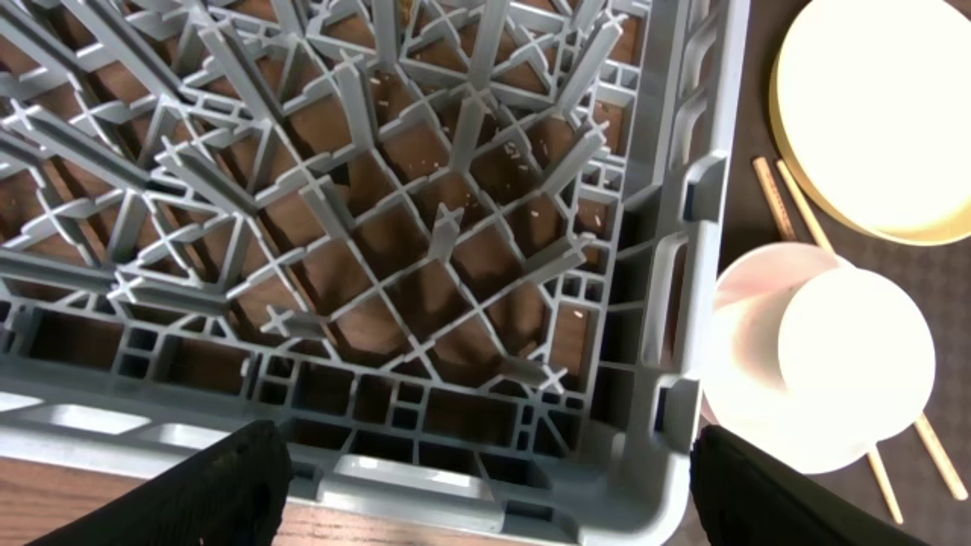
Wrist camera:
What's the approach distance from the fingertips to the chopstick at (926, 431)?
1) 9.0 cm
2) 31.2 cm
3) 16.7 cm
3
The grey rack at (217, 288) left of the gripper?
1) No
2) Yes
2
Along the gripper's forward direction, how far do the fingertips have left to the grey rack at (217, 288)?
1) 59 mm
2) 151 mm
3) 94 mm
2
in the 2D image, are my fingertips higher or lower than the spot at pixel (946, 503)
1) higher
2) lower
1
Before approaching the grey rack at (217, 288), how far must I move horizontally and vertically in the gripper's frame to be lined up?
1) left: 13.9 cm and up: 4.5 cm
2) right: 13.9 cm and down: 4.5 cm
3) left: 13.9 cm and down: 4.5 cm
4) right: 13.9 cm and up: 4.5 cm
3
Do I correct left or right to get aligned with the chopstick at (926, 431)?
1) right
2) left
1
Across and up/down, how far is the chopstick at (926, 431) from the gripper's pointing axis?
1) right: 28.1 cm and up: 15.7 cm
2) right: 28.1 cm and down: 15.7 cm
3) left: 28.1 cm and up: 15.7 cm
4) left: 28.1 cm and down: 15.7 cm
2
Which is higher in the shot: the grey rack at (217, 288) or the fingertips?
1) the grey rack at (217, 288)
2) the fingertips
1
